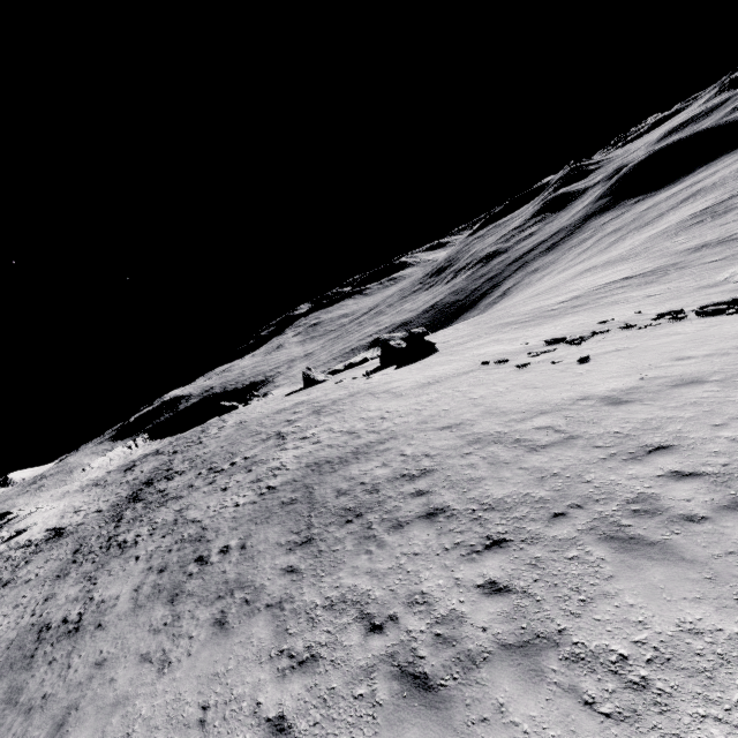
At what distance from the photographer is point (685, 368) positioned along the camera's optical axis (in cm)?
1161

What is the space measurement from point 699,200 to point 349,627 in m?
93.2

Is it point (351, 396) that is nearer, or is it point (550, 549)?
point (550, 549)

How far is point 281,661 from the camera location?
23.4ft

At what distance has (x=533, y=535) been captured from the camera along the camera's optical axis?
712cm

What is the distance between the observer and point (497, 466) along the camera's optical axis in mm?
10023

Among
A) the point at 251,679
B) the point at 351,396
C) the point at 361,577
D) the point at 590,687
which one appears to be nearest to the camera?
the point at 590,687

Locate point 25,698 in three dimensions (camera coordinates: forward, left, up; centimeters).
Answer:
(1063, 989, -949)

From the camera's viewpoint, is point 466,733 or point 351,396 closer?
point 466,733

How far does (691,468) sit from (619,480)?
119cm

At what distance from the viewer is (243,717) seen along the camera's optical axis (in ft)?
20.9

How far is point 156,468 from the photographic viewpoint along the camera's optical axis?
123 feet

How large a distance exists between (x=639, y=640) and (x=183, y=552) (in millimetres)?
15101

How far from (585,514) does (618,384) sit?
6.92m

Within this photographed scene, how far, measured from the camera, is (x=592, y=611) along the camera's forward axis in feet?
17.4

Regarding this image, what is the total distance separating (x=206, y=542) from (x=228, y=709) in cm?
862

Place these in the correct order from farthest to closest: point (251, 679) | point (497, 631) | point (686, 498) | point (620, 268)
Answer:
1. point (620, 268)
2. point (251, 679)
3. point (686, 498)
4. point (497, 631)

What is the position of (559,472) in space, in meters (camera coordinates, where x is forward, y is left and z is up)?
(8.61, -4.45, -2.41)

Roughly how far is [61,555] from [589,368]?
111 feet

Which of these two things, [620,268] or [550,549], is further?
[620,268]

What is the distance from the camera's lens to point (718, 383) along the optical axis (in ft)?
32.0

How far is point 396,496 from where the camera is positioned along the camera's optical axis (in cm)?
1093

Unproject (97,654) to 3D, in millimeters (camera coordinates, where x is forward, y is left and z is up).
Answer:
(10844, 7980, -8387)
